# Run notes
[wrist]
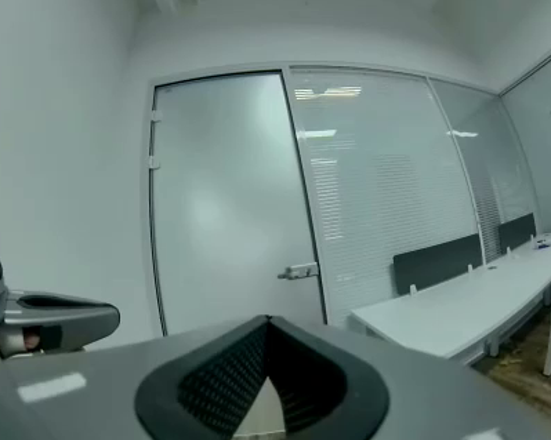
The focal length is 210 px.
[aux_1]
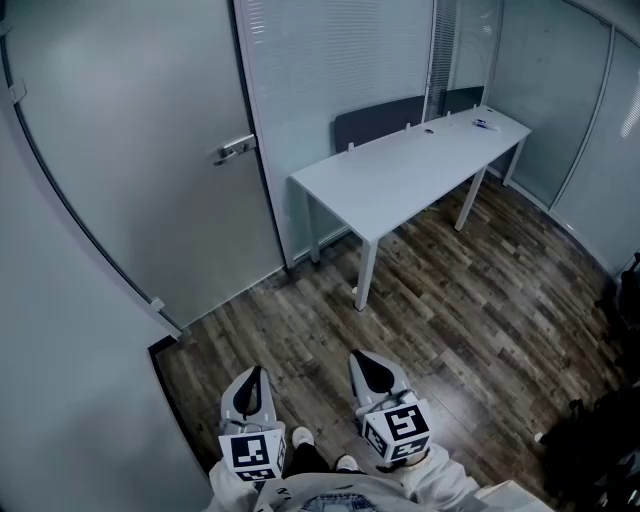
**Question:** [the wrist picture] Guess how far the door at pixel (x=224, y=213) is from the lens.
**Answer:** Approximately 108.8 centimeters.

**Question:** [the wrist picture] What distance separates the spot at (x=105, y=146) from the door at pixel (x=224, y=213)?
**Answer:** 88.1 centimeters or so.

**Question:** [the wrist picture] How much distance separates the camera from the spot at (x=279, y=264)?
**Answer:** 106.8 centimeters.

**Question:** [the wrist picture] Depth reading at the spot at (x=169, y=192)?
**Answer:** Its depth is about 108.5 centimeters.

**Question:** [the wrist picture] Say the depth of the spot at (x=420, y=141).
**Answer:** Around 123.7 centimeters.

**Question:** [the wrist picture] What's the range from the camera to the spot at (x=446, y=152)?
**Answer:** Roughly 124.1 centimeters.

